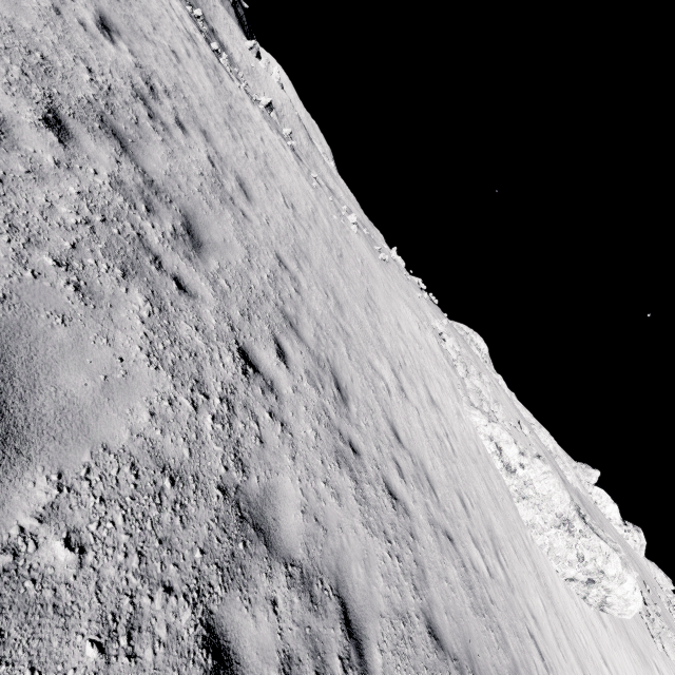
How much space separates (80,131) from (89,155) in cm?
44

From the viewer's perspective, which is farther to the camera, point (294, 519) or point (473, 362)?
point (473, 362)

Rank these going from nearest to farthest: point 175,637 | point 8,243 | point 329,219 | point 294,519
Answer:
point 175,637 < point 8,243 < point 294,519 < point 329,219

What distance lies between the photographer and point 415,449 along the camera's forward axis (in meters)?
9.55

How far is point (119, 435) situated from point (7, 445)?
71 cm

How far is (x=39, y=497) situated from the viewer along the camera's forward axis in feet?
6.82

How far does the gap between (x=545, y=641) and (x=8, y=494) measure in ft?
47.6

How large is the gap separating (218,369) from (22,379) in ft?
6.71

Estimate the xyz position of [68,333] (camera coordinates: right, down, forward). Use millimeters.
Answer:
(-2236, -31, 2801)

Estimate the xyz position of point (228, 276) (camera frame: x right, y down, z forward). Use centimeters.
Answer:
(-186, -103, 575)

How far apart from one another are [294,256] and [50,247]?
674cm

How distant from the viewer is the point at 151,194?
5070 mm

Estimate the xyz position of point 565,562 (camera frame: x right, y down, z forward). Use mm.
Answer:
(10339, 10195, 15281)

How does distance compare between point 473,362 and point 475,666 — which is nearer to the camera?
point 475,666

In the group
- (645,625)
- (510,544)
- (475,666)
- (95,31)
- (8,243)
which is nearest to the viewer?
(8,243)

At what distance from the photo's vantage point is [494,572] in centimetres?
970

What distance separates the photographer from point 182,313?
4246mm

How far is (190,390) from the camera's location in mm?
3670

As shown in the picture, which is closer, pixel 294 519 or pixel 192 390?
pixel 192 390

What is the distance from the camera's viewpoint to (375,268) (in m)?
18.8

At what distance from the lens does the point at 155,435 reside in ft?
9.87

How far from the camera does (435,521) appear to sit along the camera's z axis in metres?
8.01

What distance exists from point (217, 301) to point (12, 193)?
96.3 inches
